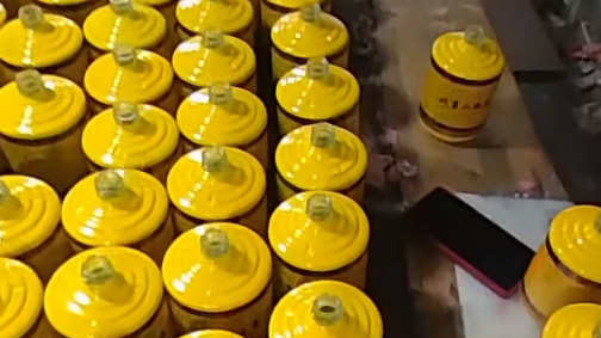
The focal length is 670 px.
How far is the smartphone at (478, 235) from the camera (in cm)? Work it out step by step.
Edge pixels: (418, 201), (523, 277)
Actual span across the line of sight ≈ 16.2 cm
Apparent span = sqrt((523 - 418)^2 + (277 - 201)^2) = 130 px
Depth = focal length * actual span / apparent span = 670 * 16.2 / 130 = 83.5 cm
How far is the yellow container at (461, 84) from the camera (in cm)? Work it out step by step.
Edge pixels: (479, 25), (439, 139)
Actual span across the line of sight ≈ 16.9 cm
Apparent span = sqrt((479 - 439)^2 + (139 - 25)^2) = 121 px
Depth = focal length * actual span / apparent span = 670 * 16.9 / 121 = 93.6 cm
